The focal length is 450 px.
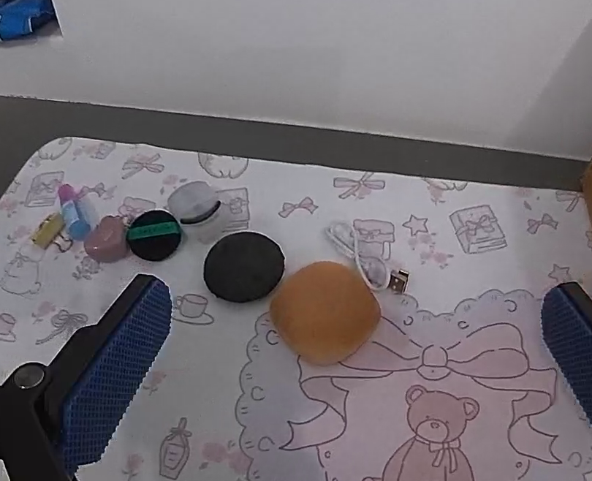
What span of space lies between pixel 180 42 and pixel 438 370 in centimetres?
33.2

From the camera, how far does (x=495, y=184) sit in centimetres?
34.7

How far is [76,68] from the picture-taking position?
1.360 ft

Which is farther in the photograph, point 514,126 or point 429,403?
point 514,126

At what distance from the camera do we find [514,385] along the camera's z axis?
0.251 m

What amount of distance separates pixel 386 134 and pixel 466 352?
21.1 centimetres

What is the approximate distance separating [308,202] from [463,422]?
19.8 centimetres

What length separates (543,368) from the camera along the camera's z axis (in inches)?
10.00

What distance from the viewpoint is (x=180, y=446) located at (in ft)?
0.815

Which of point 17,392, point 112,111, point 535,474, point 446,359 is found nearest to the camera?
point 17,392

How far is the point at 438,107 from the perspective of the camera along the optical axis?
35.4 cm

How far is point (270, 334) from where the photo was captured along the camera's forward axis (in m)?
0.290

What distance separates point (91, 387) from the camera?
0.258 feet

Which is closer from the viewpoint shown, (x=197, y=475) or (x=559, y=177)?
(x=197, y=475)

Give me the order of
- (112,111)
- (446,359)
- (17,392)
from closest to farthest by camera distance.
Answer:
(17,392), (446,359), (112,111)

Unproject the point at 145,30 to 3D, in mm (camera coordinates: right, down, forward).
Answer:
(-141, -181, 358)

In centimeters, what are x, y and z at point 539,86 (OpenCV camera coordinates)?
(19.6, -11.9, 31.0)

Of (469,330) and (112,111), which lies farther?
(112,111)

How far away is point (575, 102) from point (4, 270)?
1.650 feet

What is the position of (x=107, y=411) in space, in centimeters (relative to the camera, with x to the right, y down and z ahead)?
(-3.9, 3.7, 8.4)

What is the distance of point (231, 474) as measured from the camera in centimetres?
23.7

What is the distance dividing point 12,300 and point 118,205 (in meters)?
0.125

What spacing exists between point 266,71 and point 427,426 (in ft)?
0.988
